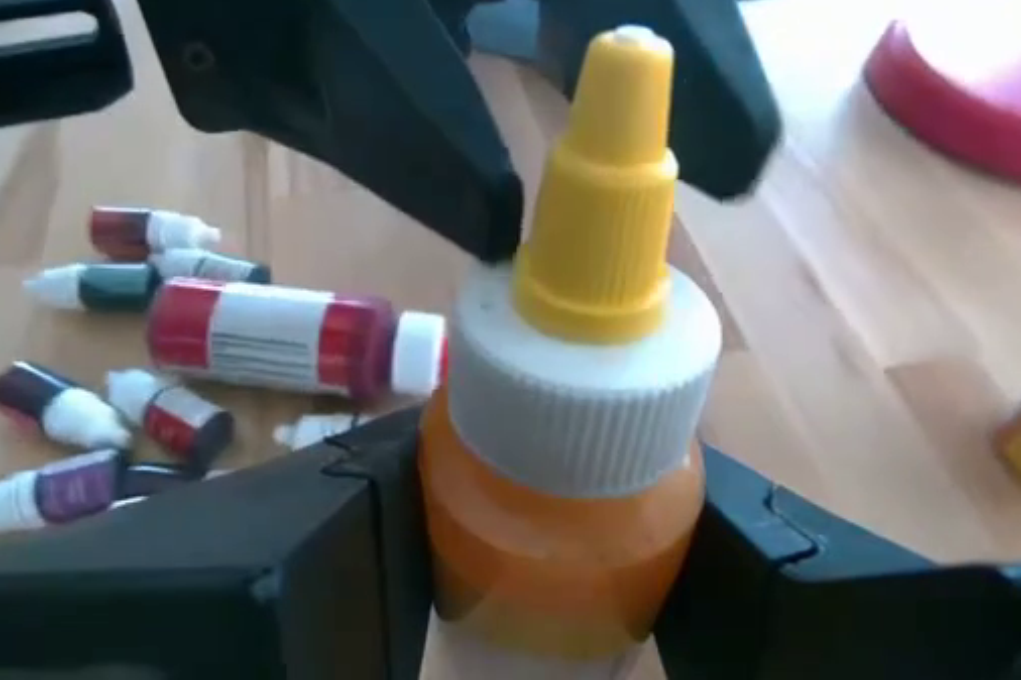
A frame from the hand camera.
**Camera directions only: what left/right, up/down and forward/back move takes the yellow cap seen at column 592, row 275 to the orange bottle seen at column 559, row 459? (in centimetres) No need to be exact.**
Left: 0 cm, down: 2 cm, forward: 0 cm.

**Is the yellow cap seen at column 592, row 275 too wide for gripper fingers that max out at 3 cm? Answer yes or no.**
No.

